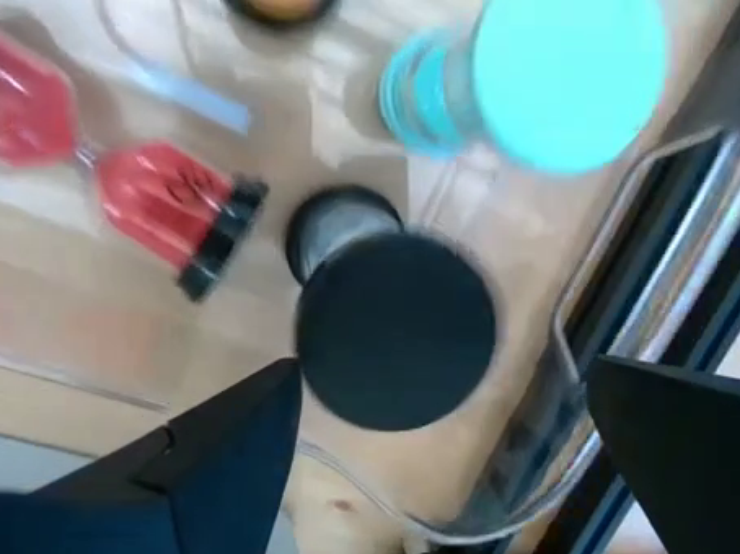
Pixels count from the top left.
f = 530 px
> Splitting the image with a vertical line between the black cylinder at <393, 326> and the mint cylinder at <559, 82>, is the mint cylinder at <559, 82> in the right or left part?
right
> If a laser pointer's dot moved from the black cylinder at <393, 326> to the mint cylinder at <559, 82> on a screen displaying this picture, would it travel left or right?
right
